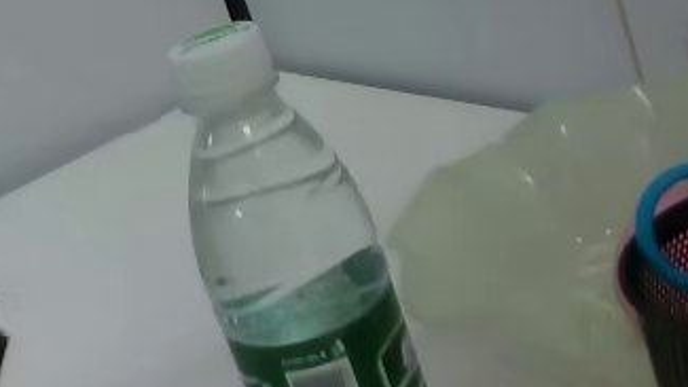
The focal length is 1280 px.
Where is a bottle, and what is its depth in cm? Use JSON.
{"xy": [295, 273], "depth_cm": 39.9}
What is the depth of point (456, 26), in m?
0.77
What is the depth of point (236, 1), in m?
1.01
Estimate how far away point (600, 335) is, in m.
0.50
